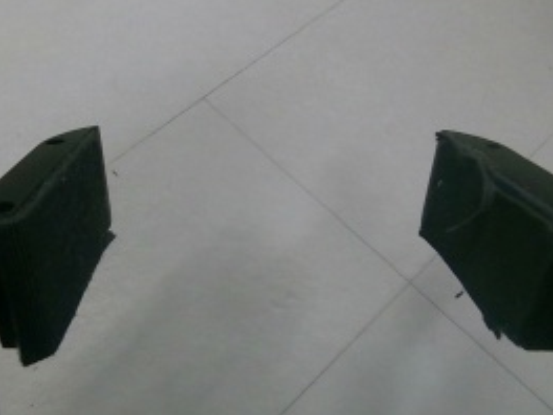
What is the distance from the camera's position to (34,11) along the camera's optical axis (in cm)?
17.9

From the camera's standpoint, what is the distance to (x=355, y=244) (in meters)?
0.14

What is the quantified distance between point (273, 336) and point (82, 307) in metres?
0.05

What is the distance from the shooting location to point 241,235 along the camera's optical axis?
13.5cm

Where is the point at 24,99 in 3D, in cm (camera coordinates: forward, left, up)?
(15.7, 9.2, 3.9)

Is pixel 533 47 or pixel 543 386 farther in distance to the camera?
pixel 533 47

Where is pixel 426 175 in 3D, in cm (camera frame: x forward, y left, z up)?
(14.6, -4.6, 1.0)

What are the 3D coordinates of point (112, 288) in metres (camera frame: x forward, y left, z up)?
(0.127, 0.047, -0.023)

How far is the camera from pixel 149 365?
117 mm

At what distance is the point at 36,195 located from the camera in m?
0.07

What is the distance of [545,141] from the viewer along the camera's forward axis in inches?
6.04

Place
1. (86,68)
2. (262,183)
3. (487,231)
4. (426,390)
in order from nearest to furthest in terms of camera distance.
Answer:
(487,231) < (426,390) < (262,183) < (86,68)

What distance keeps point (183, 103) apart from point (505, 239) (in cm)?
11.3

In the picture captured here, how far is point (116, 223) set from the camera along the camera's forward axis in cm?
13.6

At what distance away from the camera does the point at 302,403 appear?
0.12 metres

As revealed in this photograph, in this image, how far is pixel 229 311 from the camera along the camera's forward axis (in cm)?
12.5

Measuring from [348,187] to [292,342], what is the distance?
2.00 inches

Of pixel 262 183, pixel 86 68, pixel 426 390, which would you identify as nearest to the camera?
pixel 426 390

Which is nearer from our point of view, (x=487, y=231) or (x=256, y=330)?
(x=487, y=231)

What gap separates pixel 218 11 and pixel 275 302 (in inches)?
4.73

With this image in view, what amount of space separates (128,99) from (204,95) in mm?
27

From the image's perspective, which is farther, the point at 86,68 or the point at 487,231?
the point at 86,68

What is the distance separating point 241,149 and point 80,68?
7.3 cm
